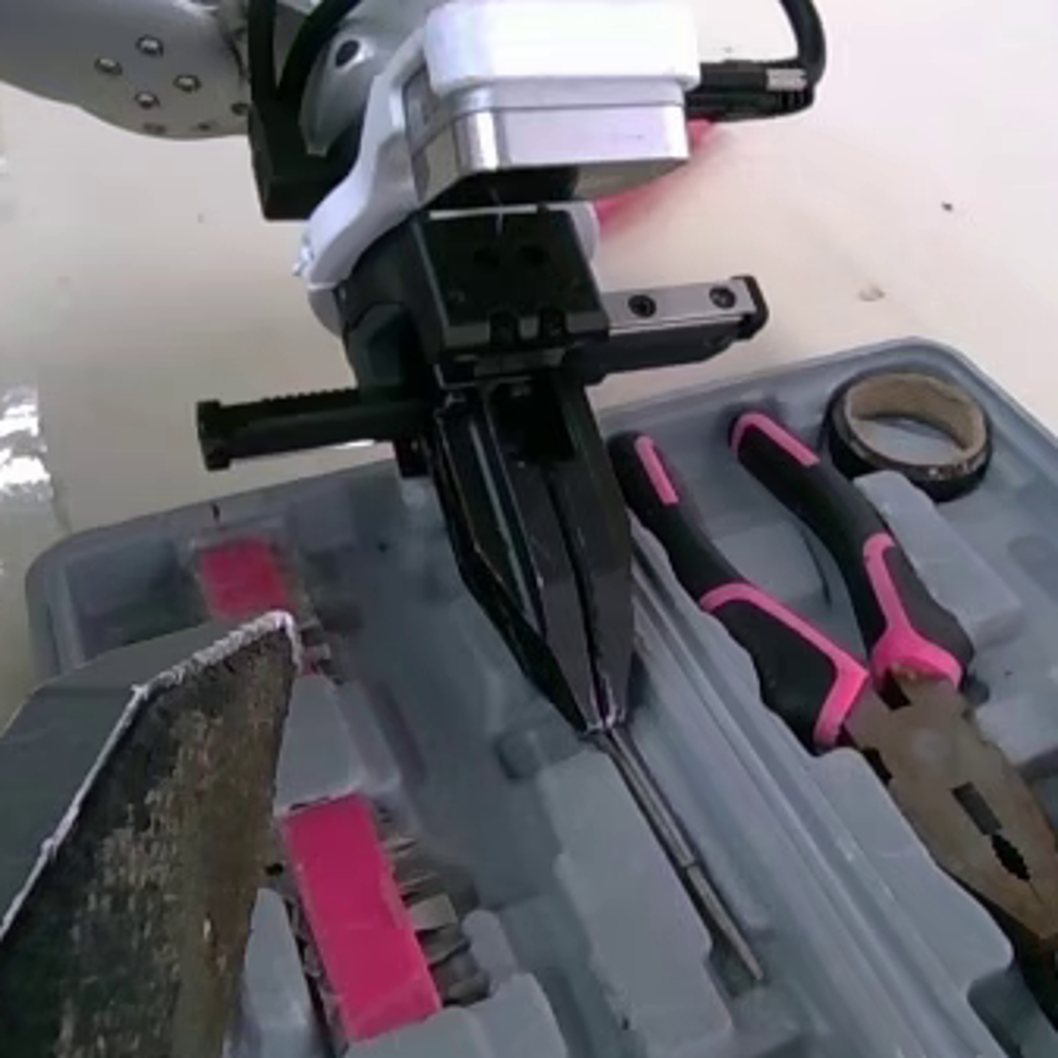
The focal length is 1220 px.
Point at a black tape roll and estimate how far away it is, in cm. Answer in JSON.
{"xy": [918, 397], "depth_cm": 33.1}
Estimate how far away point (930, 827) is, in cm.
23.3
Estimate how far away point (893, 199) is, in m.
0.44
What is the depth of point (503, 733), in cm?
25.2
